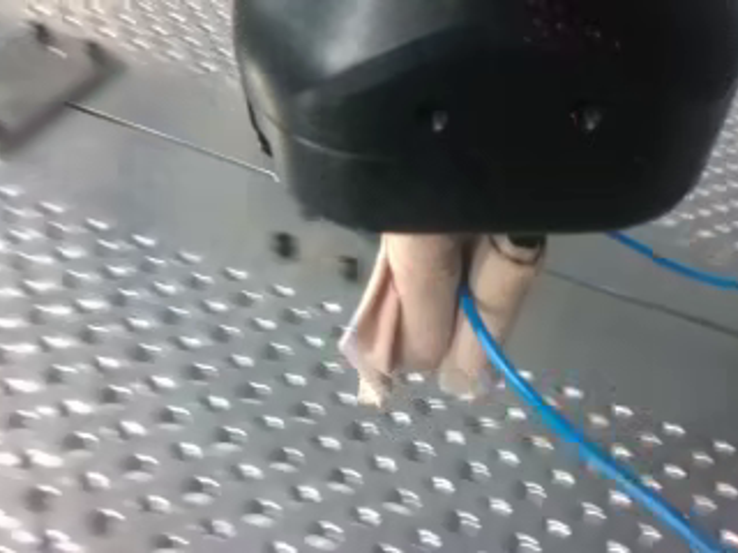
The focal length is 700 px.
The depth of the surface at <241, 173> is 33.3 centimetres.
The depth of the surface at <118, 323> is 25.9 centimetres.
The Euclidean distance from the surface at <26, 247> to the surface at <190, 284> measures 6.3 centimetres.
The surface at <26, 247> is at a depth of 27.9 centimetres.
The z-distance from the camera to the surface at <287, 468> is 22.7 centimetres.
From the lens, the surface at <416, 422> is about 24.7 centimetres away.
Depth comparison of the surface at <252, 155> and the surface at <190, 284>: the farther is the surface at <252, 155>.
The surface at <287, 468> and the surface at <241, 173> sit about 15.7 centimetres from each other.
